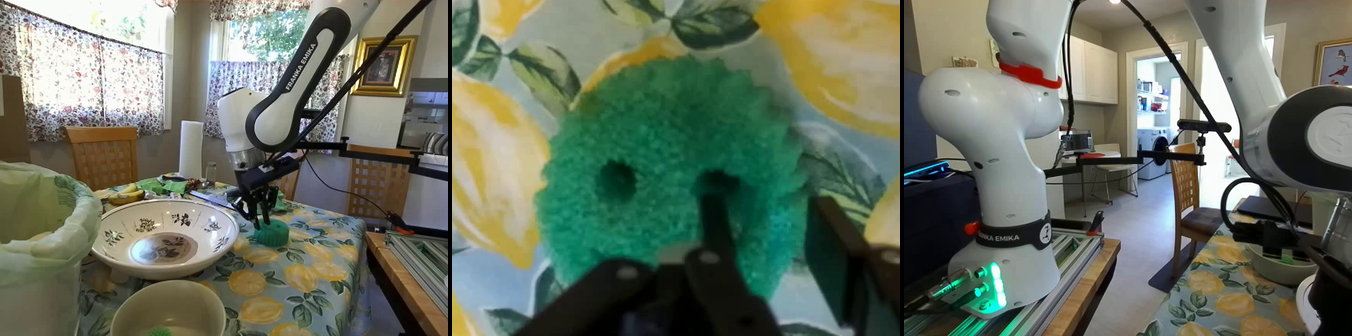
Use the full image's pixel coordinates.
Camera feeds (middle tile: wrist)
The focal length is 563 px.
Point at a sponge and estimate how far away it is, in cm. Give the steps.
Position in the image: (650, 144)
Edges: (545, 166), (810, 182)
Size in pixels = sqrt((810 - 545)**2 + (182 - 166)**2) = 265 px
True size ~ 9.2 cm
Distance = focal length * true size / size in pixels = 563 * 9.2 / 265 = 19.5 cm
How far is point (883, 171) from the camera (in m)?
0.20
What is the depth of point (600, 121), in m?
0.19
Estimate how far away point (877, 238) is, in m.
0.21
